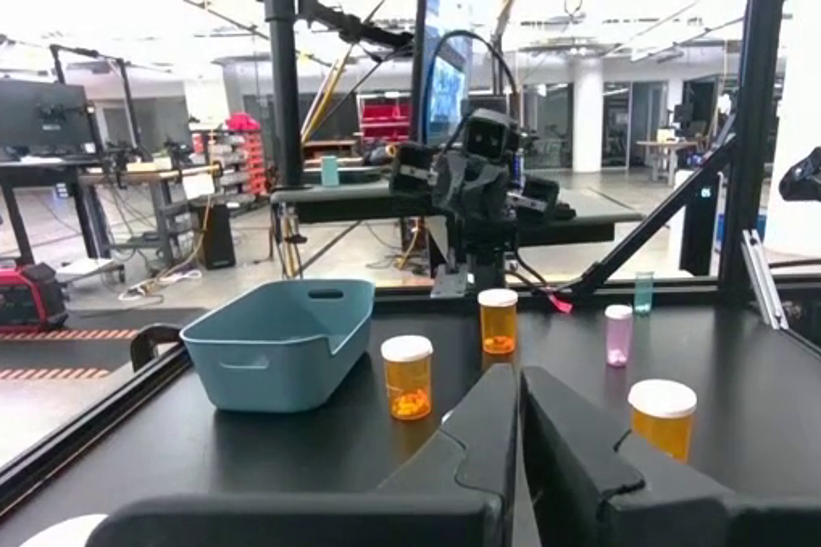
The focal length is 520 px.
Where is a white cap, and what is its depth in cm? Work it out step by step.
Pixel: (662, 397)
Edges: (628, 399), (695, 399)
Size in pixels = 695 - 628 = 67 px
True size ≈ 5.3 cm
Distance from the camera = focal length * true size / size in pixels = 520 * 5.3 / 67 = 41.1 cm
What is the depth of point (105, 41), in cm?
390.9
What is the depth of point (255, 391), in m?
0.529
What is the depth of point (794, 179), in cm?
90.9
